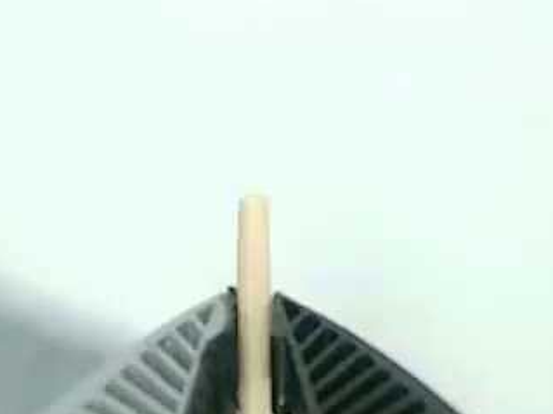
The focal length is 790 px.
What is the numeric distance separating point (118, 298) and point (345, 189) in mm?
149

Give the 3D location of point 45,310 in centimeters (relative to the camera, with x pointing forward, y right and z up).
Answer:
(43.6, -12.4, -5.6)

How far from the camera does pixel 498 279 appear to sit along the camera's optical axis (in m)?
0.444

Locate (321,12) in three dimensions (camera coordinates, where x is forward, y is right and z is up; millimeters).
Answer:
(386, 22, 96)

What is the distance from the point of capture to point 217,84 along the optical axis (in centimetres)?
42.2

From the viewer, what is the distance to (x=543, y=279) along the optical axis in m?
0.436

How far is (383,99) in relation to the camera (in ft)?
1.327

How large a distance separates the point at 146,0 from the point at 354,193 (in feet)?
0.497

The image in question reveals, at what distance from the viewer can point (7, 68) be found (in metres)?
0.451

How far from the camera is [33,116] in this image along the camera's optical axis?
0.465 m

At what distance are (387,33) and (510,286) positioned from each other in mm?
164

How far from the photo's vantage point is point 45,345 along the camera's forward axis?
0.421m

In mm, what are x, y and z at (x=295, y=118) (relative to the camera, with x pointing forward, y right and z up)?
(423, 10, 48)

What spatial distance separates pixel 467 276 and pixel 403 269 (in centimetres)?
3.7

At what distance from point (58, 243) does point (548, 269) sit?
0.282m

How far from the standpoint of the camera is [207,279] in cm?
49.0

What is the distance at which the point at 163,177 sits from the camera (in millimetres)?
463

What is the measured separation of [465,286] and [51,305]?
23.3cm
